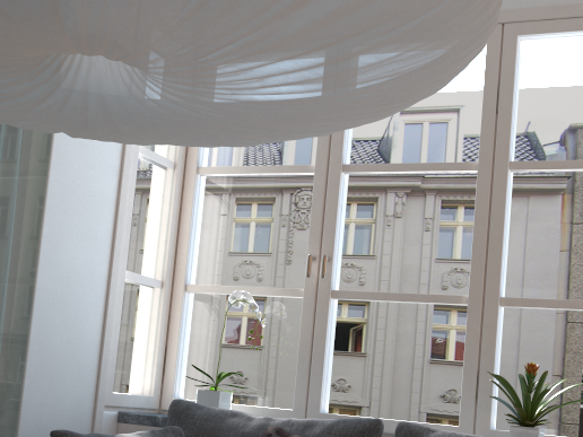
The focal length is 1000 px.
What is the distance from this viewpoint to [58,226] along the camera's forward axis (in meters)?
3.65

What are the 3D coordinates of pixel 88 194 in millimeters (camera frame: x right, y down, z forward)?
(-780, -90, 3830)

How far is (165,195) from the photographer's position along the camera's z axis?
74.8ft

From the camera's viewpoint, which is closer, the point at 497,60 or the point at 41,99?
the point at 41,99

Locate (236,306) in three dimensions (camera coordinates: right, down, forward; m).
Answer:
(-0.23, 0.36, 4.08)

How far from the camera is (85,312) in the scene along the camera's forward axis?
3805 millimetres

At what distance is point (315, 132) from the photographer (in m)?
2.12

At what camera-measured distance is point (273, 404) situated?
64110 millimetres

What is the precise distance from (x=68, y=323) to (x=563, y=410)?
184 feet

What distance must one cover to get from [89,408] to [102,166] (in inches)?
37.3

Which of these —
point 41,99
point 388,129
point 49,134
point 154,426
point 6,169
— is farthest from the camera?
point 388,129

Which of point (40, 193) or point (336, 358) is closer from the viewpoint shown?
point (40, 193)

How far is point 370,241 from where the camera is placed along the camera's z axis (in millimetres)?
63852

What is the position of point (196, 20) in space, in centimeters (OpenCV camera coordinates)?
(-14, -29, 152)

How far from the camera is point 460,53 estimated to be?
180cm

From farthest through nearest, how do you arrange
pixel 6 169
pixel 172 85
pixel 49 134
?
1. pixel 49 134
2. pixel 6 169
3. pixel 172 85

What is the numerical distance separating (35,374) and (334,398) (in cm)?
6023

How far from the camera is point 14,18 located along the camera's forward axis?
1550mm

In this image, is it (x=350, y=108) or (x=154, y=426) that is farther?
(x=154, y=426)

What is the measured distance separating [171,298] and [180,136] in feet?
7.68

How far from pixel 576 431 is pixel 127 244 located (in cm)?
5552

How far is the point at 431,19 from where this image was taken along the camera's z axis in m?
1.62

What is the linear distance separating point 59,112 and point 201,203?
40323 mm
